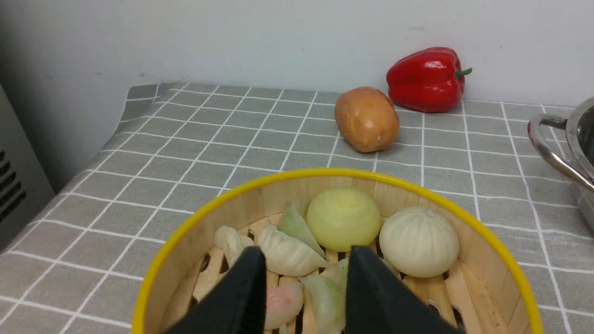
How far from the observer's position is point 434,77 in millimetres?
478

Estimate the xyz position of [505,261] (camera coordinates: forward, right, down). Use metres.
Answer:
(0.253, 0.124, 0.054)

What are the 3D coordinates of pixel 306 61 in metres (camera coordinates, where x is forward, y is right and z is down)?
(0.558, 0.010, -0.148)

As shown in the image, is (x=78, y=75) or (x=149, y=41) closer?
(x=149, y=41)

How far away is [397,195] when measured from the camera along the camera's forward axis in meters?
0.326

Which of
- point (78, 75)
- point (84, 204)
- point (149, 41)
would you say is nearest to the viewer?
point (84, 204)

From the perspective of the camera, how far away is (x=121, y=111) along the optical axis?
2.201 ft

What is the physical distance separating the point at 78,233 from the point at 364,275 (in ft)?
1.067

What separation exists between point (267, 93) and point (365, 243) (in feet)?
1.050

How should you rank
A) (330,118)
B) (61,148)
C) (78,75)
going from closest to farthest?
1. (330,118)
2. (78,75)
3. (61,148)

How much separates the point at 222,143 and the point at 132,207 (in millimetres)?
125

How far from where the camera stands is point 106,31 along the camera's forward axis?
0.588 meters

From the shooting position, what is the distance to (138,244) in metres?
0.342

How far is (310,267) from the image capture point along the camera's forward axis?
290 millimetres

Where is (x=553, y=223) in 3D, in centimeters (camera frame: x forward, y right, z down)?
(35.1, 21.2, 4.3)

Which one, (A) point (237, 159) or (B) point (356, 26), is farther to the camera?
(B) point (356, 26)

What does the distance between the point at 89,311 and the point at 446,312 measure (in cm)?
23.7

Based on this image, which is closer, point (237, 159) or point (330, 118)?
point (237, 159)

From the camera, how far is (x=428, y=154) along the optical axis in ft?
1.436

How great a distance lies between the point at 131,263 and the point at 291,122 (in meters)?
0.250

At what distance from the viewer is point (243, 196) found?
1.087 ft

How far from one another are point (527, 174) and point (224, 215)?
29.2 centimetres

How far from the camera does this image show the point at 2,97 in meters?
0.482
